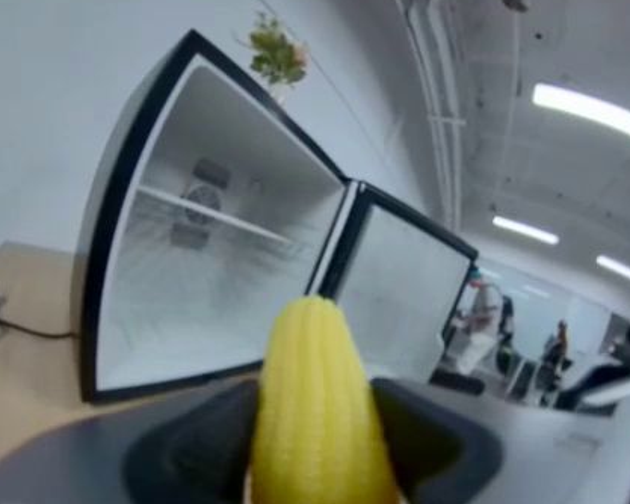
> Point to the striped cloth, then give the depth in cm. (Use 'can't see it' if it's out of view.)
can't see it
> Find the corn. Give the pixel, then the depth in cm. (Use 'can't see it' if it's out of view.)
[321, 471], 5.6cm
